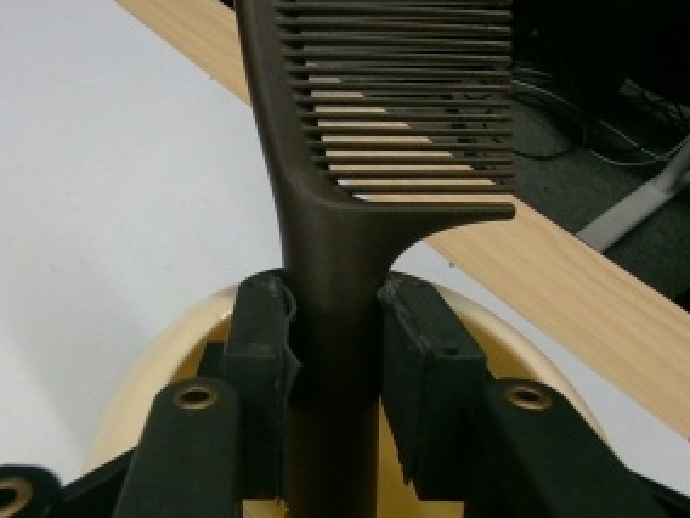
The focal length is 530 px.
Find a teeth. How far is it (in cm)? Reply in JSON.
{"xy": [397, 59], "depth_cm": 9.5}
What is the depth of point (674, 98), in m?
1.496
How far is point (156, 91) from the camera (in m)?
0.330
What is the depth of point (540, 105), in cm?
160.5
